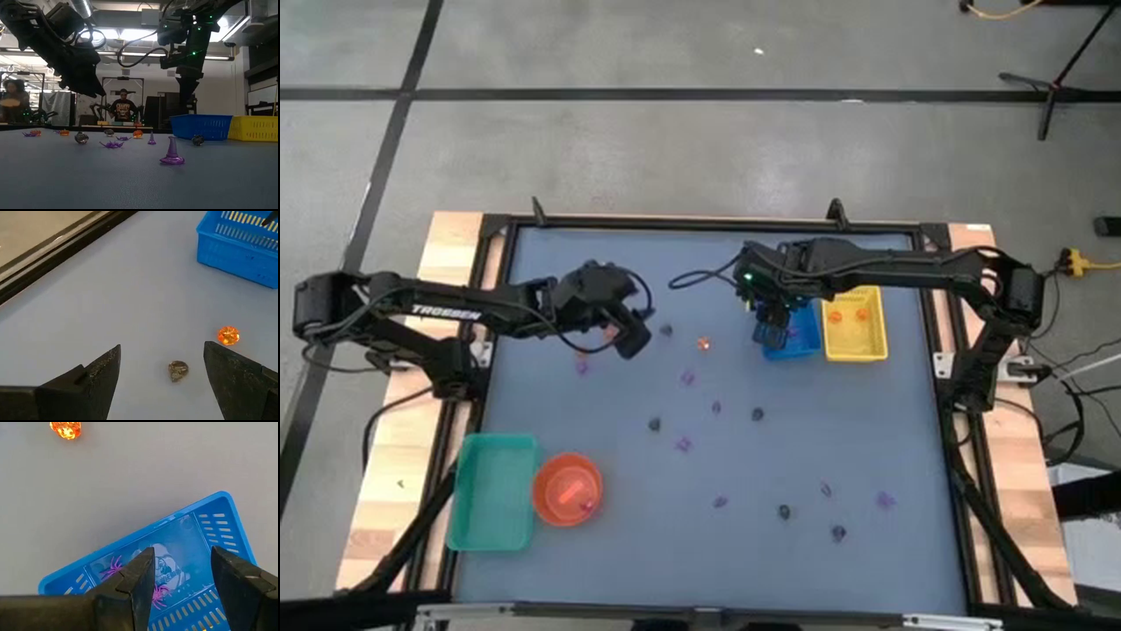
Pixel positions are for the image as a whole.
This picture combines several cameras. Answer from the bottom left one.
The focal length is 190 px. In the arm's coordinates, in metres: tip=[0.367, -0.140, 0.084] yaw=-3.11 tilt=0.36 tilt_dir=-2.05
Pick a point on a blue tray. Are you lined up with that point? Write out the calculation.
Blue tray: at (223, 521)
Going straight down, the gripper lands at: (159, 540)
Offset right in the picture ≈ 0.050 m
Offset up in the picture ≈ 0.019 m
Picture right, in the arm's axes = (cos(yaw), sin(yaw)) = (cos(-3.11), sin(-3.11)) = (-1.000, -0.032)
Picture up, in the arm's axes = (-sin(yaw), cos(yaw)) = (0.032, -1.000)
Move = offset right × picture right + offset up × picture up = 0.050 × (-1.000, -0.032) + 0.019 × (0.032, -1.000) = (-0.049, -0.021) m
Goal = tip + move = (0.367, -0.140) + (-0.049, -0.021) = (0.318, -0.161) m
Distance to move = √((-0.049)² + (-0.021)²) = 0.053 m
Lined up (within 0.02 m)? 0.053 ≥ 0.02, so no
